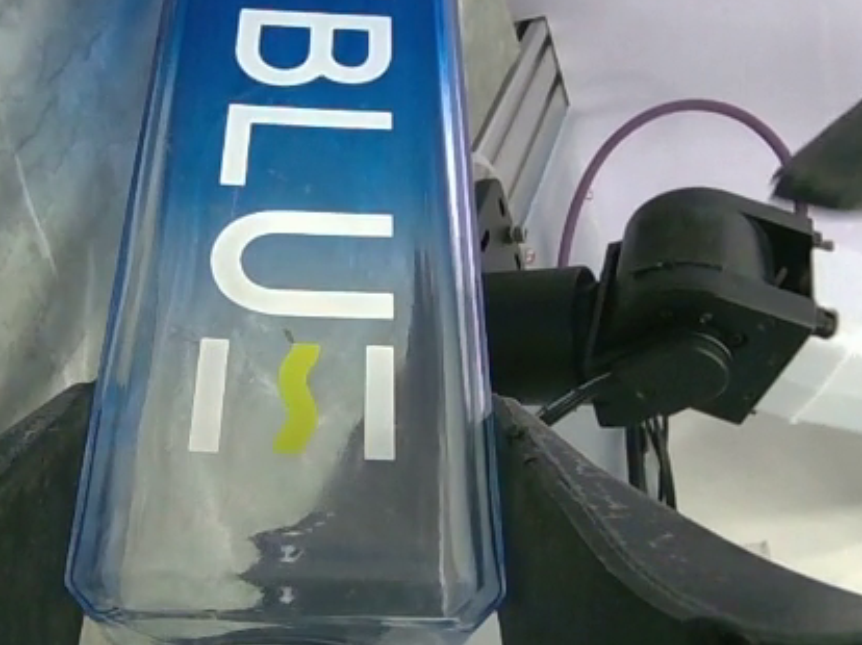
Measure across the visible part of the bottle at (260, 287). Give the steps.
True size ≈ 5.7 cm
Endpoints: (115, 287), (477, 287)
Apparent size = 477 - 115 = 362 px
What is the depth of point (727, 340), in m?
0.340
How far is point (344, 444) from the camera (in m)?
0.126
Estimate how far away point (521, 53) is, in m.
0.580
